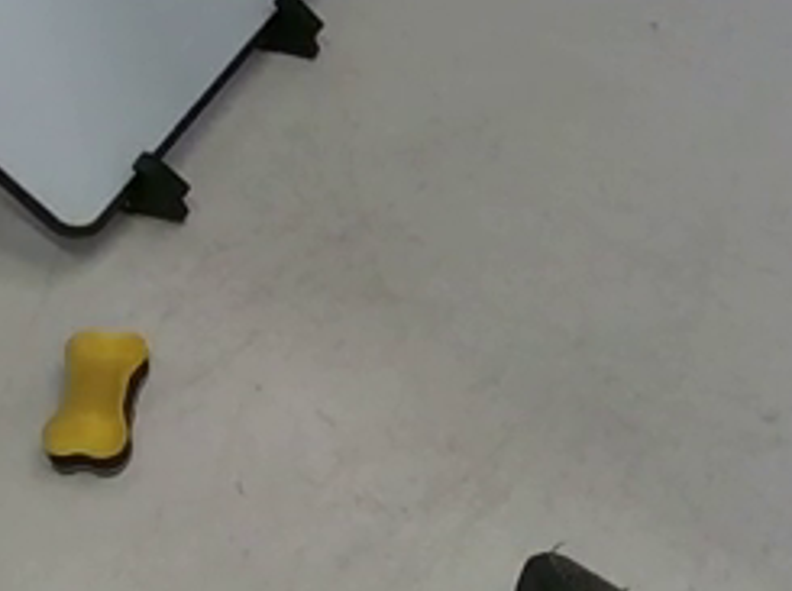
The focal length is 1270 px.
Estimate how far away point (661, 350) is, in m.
0.590
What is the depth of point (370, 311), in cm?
62.5
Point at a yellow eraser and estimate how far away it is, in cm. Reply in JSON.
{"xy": [85, 434], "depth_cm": 58.0}
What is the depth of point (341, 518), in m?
0.560
